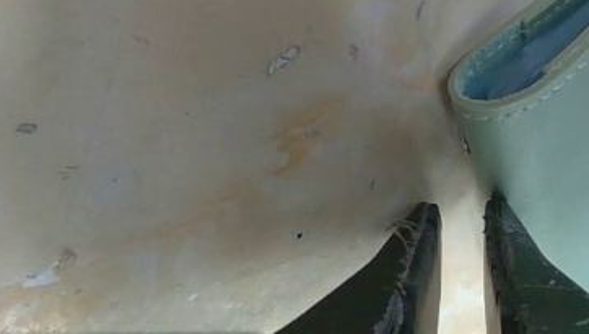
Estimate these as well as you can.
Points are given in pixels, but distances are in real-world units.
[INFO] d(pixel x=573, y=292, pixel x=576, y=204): 6.2 cm.
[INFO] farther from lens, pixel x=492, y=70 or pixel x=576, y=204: Pixel x=576, y=204.
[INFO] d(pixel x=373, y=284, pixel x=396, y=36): 4.2 cm.
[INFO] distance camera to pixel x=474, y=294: 18.2 cm.
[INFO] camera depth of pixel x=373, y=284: 10.2 cm.
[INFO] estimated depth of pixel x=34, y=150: 9.5 cm.
